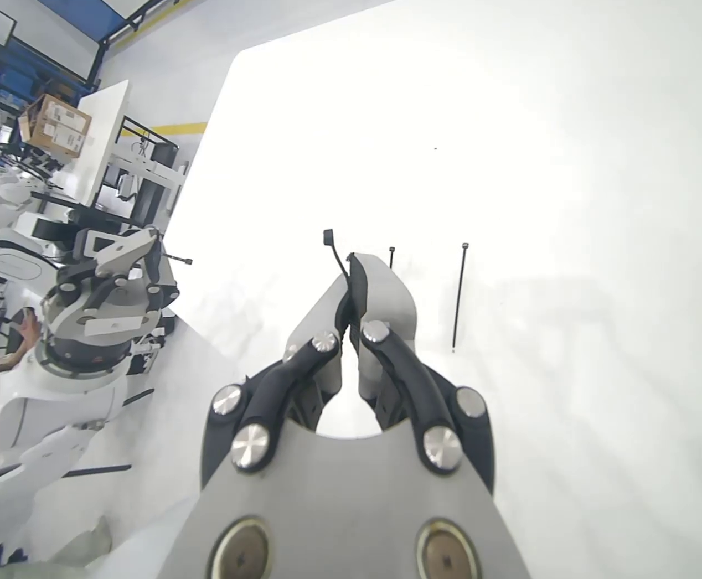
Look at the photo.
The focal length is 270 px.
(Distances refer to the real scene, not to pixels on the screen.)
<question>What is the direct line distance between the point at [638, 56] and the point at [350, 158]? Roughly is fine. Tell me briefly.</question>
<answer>Roughly 28 cm in a straight line.</answer>
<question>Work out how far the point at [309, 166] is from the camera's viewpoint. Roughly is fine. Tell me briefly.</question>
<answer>37 cm from the camera.</answer>
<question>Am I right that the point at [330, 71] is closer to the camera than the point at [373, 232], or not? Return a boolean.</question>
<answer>False</answer>
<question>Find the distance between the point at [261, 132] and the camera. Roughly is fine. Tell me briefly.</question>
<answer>About 44 cm from the camera.</answer>
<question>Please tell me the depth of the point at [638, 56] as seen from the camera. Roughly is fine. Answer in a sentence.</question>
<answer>It's roughly 19 cm from the lens.</answer>
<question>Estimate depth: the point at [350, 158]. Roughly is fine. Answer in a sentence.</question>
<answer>The camera is 33 cm from the point at [350, 158].</answer>
